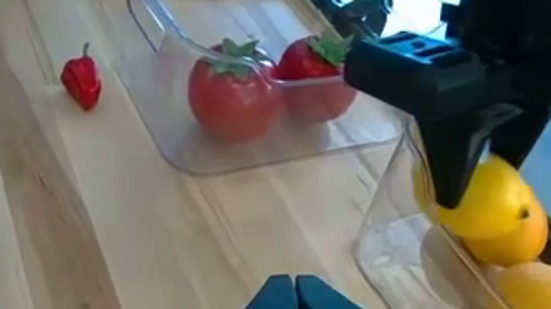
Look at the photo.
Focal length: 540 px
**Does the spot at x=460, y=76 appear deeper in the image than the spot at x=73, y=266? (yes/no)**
no

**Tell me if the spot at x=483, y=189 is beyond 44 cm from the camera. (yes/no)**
no

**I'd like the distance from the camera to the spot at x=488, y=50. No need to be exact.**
Its depth is about 25 cm.

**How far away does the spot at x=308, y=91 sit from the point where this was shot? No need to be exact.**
I'd estimate 39 cm.

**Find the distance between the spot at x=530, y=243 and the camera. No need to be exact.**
36 cm from the camera.

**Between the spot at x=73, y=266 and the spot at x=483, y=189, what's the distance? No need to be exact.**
~24 cm

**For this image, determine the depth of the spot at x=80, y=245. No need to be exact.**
31 cm.

